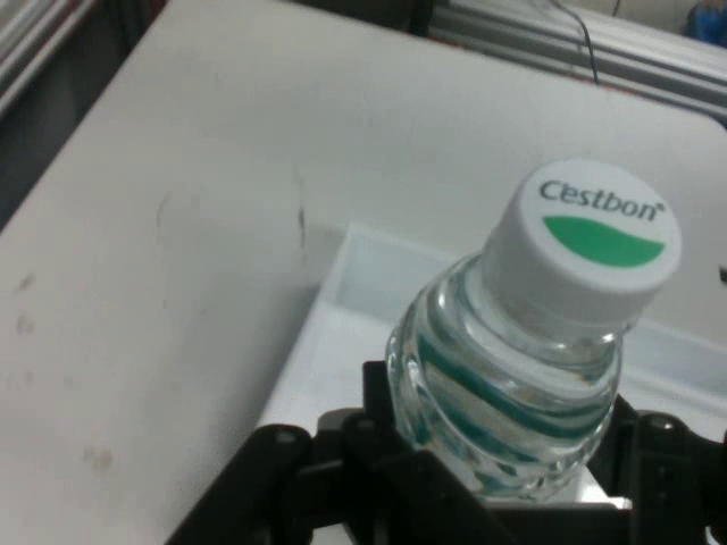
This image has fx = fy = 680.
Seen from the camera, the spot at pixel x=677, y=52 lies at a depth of 79.0 centimetres.
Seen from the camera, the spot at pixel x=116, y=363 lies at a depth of 50.5 centimetres.
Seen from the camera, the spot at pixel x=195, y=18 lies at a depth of 72.1 centimetres.
